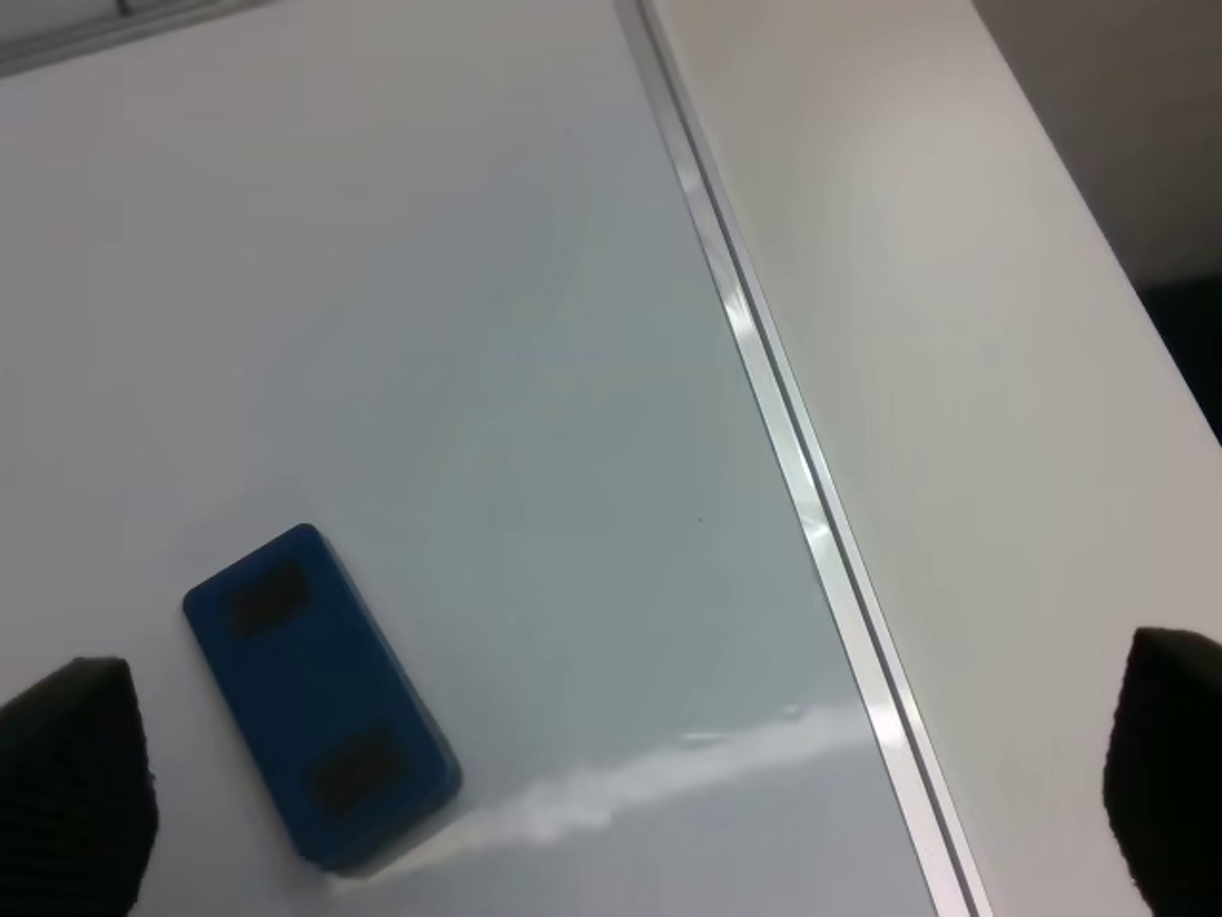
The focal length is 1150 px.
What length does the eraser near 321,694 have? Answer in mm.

Approximately 117mm.

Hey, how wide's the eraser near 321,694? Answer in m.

Approximately 0.056m.

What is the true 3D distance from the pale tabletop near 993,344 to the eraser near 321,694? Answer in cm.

Approximately 28.6cm.

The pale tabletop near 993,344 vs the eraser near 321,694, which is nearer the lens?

The eraser.

